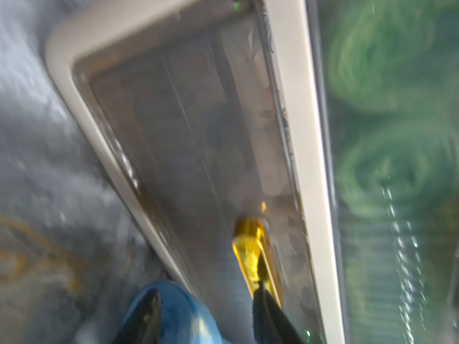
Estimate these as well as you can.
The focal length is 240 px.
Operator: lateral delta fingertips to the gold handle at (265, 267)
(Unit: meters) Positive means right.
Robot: +0.023
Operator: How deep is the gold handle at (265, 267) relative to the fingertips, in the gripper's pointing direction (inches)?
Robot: 0.3
